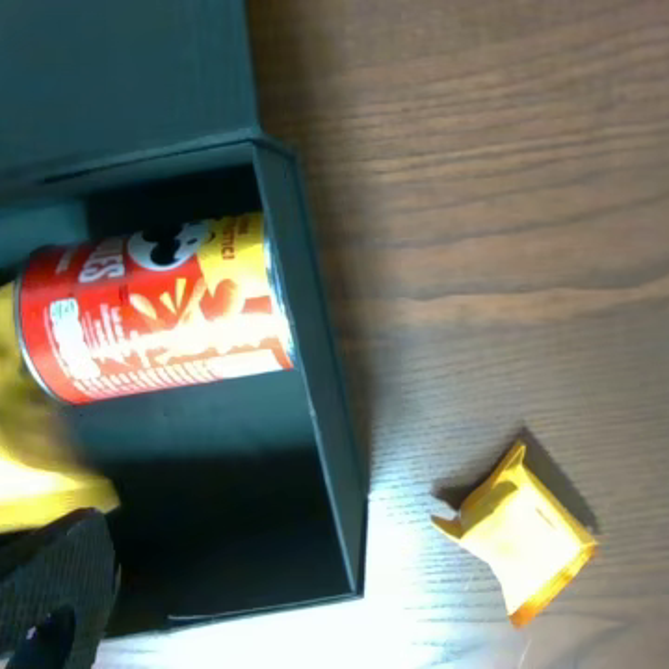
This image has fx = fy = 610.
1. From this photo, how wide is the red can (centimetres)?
6
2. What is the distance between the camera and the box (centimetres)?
21
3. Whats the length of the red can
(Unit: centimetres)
10
